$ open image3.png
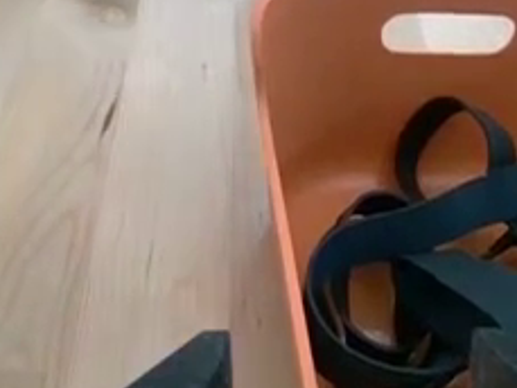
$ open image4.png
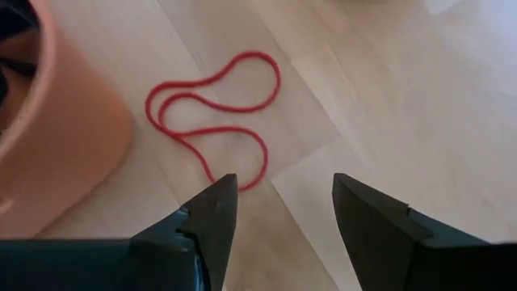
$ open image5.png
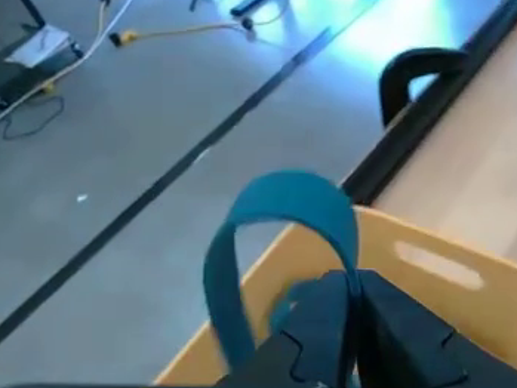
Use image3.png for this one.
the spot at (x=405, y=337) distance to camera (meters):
0.22
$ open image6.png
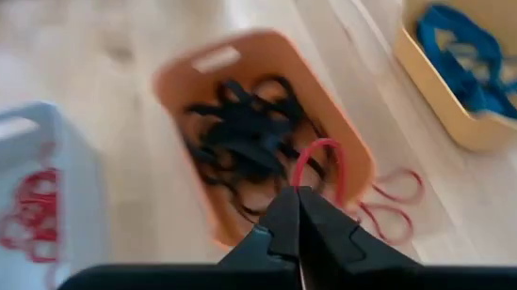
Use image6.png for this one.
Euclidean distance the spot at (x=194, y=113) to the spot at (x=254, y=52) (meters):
0.09
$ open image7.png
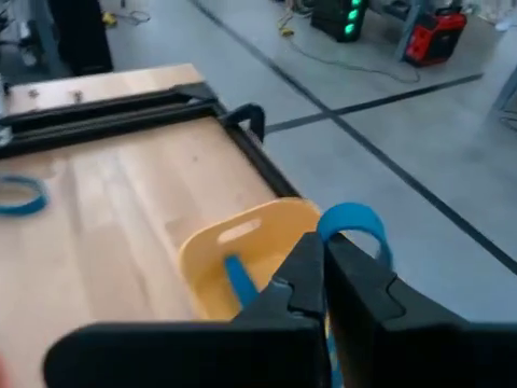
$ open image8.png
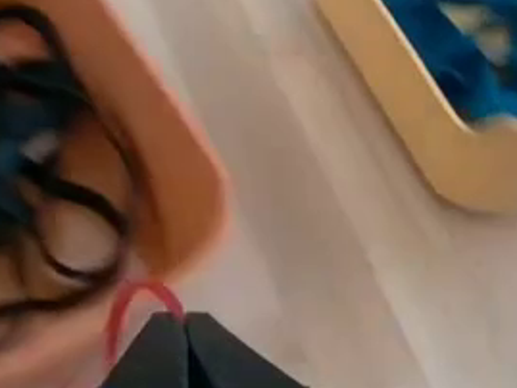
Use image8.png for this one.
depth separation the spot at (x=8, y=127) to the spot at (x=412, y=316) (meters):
0.05
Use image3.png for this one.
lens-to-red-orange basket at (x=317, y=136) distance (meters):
0.27
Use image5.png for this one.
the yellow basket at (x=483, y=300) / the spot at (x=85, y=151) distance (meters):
2.14
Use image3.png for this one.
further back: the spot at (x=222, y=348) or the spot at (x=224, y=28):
spot at (x=224, y=28)
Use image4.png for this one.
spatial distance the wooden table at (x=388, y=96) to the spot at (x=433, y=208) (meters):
0.07
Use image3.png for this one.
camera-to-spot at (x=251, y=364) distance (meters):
0.22
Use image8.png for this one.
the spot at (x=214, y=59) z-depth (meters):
0.35
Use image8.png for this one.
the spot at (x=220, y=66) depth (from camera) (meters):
0.35
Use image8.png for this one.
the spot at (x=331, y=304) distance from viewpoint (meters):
0.29
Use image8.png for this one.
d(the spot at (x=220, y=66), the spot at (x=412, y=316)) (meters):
0.16
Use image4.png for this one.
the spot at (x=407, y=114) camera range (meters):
0.15
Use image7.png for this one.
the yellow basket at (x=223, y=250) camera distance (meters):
0.34
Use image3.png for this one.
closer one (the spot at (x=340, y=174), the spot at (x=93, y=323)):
spot at (x=93, y=323)
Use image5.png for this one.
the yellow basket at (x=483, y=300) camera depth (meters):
0.22
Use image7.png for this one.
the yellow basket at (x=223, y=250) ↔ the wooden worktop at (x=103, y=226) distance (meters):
0.16
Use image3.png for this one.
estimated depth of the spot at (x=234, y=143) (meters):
0.30
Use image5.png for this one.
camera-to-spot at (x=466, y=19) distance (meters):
2.05
